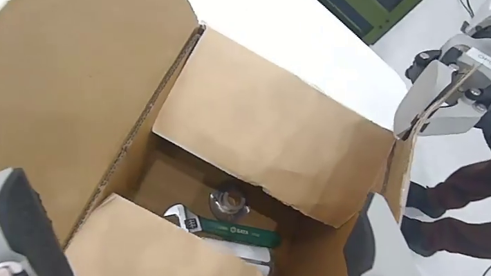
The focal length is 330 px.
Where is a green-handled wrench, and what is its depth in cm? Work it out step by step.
Position in the image: (241, 234)
Edge pixels: (165, 211), (278, 245)
Span in pixels = √((278 - 165)² + (245 - 211)²) = 118 px
True span ≈ 15.0 cm
Depth = focal length · true span / span in pixels = 330 · 15.0 / 118 = 41.9 cm
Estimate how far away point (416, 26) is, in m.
1.71
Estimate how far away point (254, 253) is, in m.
0.42
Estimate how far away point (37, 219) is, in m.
0.10
